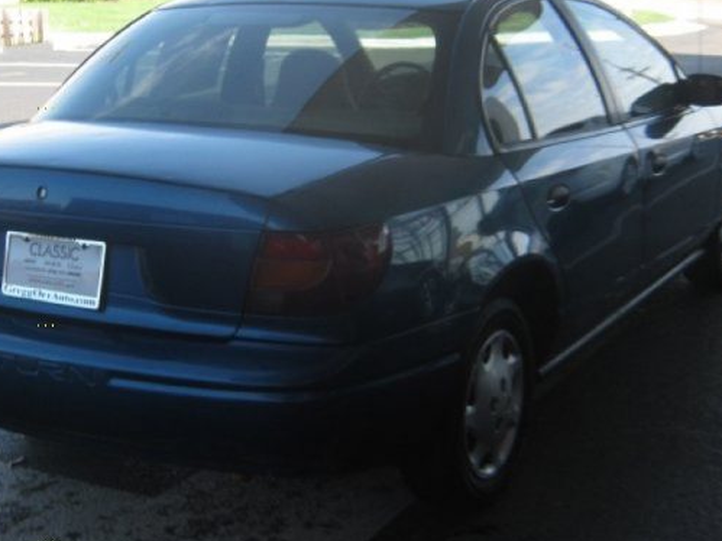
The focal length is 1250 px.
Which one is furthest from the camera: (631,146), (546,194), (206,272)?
(631,146)

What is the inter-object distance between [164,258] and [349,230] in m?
0.47

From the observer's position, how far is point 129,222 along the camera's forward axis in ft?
10.3

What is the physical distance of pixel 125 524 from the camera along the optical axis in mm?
3730

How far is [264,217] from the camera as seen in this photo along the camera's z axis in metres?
3.06

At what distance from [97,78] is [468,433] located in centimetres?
171

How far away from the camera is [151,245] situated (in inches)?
123

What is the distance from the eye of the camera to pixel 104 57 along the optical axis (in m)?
4.31

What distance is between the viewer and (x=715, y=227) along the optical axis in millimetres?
5952

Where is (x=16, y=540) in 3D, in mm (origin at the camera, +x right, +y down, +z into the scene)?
(-992, 777, 3586)

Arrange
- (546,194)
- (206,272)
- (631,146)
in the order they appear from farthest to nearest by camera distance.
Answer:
(631,146) → (546,194) → (206,272)

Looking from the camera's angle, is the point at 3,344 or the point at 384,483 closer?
the point at 3,344

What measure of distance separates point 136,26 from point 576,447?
215 centimetres

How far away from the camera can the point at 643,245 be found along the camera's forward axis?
15.8 ft

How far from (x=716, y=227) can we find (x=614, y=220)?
173 cm

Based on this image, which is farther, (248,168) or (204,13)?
(204,13)

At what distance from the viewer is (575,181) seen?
412cm

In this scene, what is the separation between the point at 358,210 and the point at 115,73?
1398 millimetres

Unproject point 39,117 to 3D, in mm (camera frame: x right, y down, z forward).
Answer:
(-1039, -494, 4009)

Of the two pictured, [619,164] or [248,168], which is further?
[619,164]

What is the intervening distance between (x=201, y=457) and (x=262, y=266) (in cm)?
50

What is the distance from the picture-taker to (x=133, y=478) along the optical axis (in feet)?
13.4

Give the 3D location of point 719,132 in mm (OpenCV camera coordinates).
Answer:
(1634, -630, 5729)
